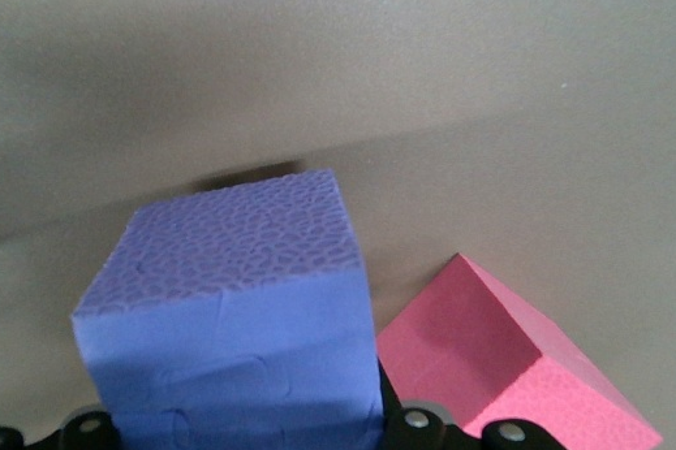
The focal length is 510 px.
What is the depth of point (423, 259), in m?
0.191
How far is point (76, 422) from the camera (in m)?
0.113
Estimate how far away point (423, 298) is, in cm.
19.4
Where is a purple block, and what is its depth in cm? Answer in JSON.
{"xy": [224, 328], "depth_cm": 10.0}
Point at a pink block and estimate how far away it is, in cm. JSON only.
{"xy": [468, 347], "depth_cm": 16.3}
